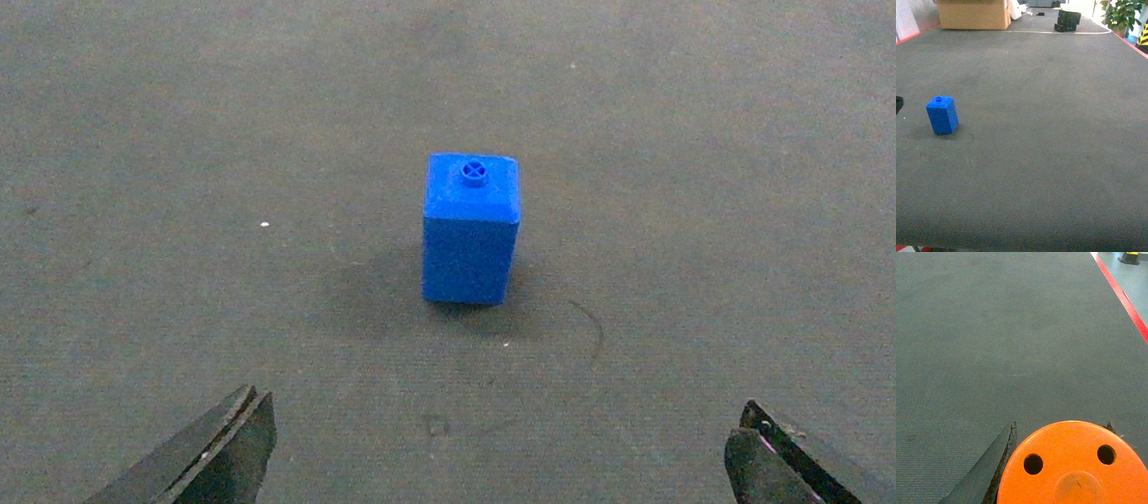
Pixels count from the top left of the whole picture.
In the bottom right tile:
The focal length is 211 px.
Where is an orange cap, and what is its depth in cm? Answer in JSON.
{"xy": [1077, 467], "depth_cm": 6.4}
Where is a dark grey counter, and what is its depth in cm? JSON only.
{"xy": [999, 346], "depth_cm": 39.1}
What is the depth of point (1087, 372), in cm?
36.6
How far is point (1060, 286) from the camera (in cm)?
62.3
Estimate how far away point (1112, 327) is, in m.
0.485
